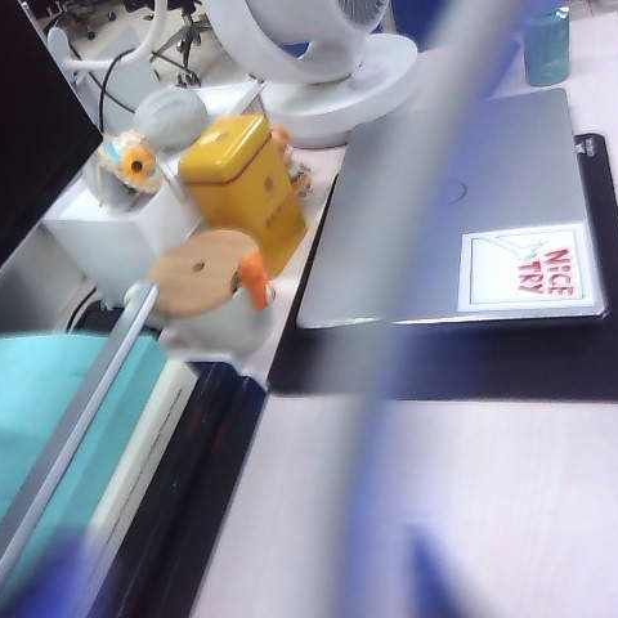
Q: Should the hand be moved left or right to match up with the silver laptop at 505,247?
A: Looks like right.
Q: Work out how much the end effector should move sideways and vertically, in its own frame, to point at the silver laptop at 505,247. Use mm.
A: Go 173mm right and 102mm down.
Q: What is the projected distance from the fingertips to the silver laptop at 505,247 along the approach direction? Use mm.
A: 368mm forward.
